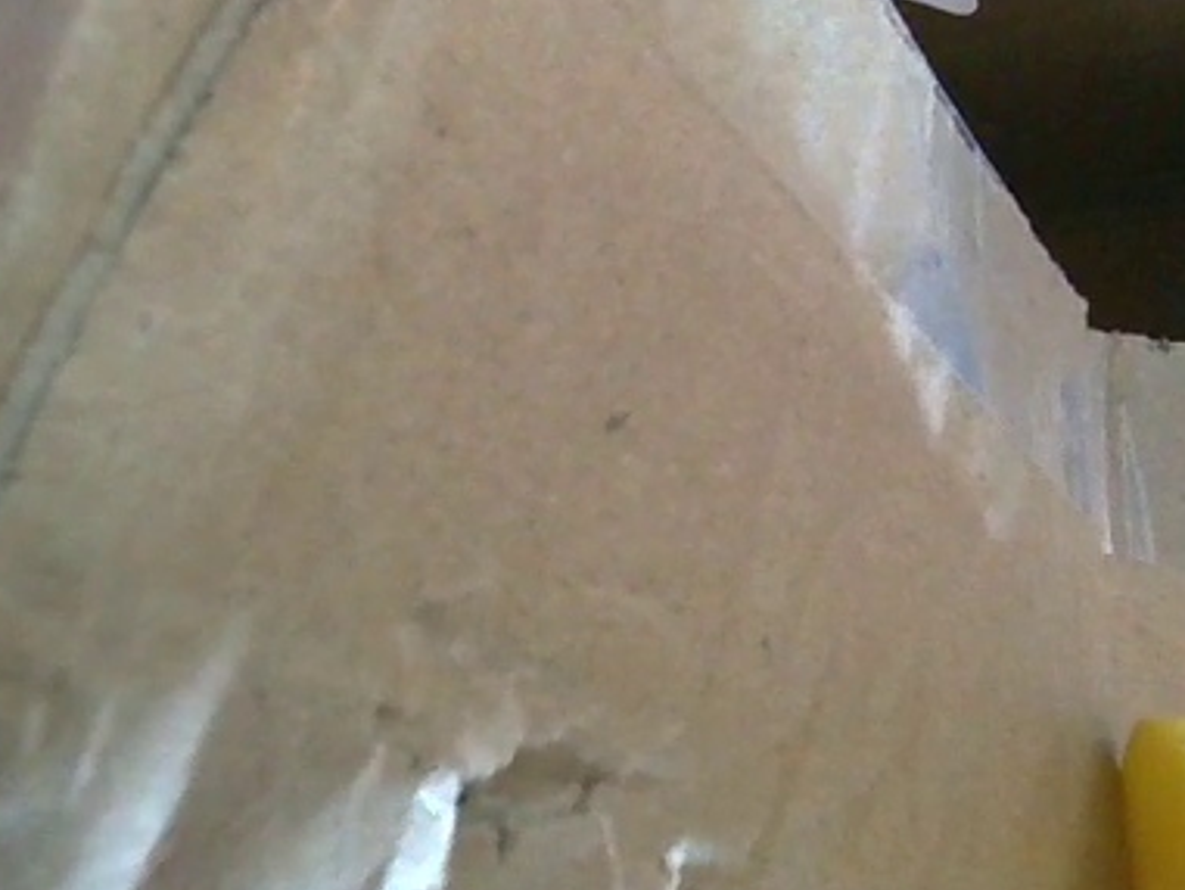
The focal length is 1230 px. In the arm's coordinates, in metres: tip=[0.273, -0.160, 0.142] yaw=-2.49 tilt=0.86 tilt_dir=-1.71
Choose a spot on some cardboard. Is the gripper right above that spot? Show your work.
Cardboard: pixel (539, 530)
Spot straight below the gripper: (622, 796)
Gap right in the image ≈ -0.024 m
Gap up in the image ≈ 0.022 m
Image right, in the arm's axes = (cos(yaw), sin(yaw)) = (cos(-2.49), sin(-2.49)) = (-0.795, -0.606)
Image up, in the arm's axes = (-sin(yaw), cos(yaw)) = (0.606, -0.795)
Move = gap right × image right + gap up × image up = -0.024 × (-0.795, -0.606) + 0.022 × (0.606, -0.795) = (0.032, -0.003) m
Target = tip + move = (0.273, -0.160) + (0.032, -0.003) = (0.305, -0.163) m
Length of the move = √(0.032² + (-0.003)²) = 0.032 m
Lined up (within 0.02 m)? 0.032 ≥ 0.02, so no
